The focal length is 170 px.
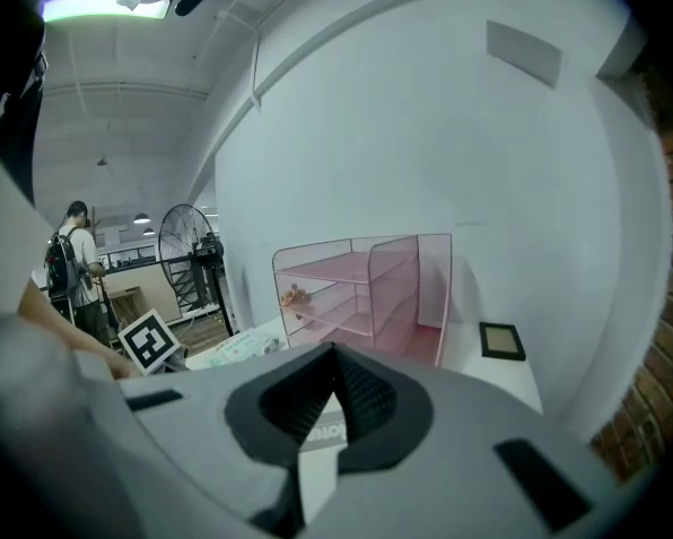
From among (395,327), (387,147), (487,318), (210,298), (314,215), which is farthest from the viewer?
(210,298)

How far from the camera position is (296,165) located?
0.721m

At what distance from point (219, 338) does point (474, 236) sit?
269.4 cm

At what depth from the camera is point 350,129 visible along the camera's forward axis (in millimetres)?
522

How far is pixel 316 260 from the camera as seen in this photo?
0.446 metres

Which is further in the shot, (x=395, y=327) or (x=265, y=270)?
(x=265, y=270)

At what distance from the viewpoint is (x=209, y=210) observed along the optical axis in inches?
135.17

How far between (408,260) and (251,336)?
0.464 meters

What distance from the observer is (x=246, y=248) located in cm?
119.2

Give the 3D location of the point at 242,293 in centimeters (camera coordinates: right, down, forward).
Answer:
(-85.8, 22.1, 144.6)

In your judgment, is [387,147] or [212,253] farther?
[212,253]

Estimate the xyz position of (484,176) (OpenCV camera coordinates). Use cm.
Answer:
(39.7, -24.4, 33.0)

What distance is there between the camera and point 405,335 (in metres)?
0.376

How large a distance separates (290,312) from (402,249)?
0.937 ft

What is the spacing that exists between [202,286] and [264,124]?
9.859ft

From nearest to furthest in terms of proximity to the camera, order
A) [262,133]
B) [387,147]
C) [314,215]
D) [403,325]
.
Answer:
[403,325] → [387,147] → [314,215] → [262,133]

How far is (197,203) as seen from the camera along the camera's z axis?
9.371 ft

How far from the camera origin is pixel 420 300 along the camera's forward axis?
487mm

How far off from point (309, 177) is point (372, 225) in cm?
36.7

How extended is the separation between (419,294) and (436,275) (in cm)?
7.6

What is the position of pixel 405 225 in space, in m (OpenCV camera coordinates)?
(0.217, -0.137, 0.498)

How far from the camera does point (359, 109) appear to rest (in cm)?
47.8

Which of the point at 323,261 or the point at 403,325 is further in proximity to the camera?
the point at 323,261
